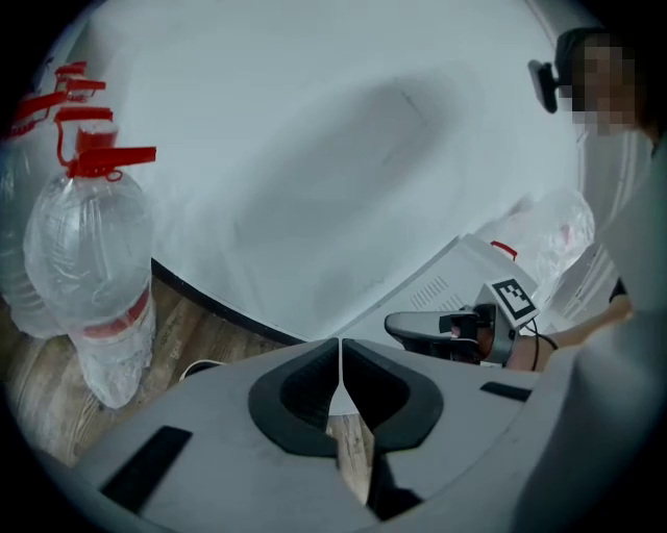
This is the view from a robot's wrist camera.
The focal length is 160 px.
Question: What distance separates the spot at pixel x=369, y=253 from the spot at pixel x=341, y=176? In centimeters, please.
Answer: 21.8 centimeters

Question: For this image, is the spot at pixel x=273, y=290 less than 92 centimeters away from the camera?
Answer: yes

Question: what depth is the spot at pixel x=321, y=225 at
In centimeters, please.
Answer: 37.5 centimeters

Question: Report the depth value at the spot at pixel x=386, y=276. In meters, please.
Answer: 0.490 meters

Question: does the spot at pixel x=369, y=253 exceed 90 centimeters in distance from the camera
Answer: no

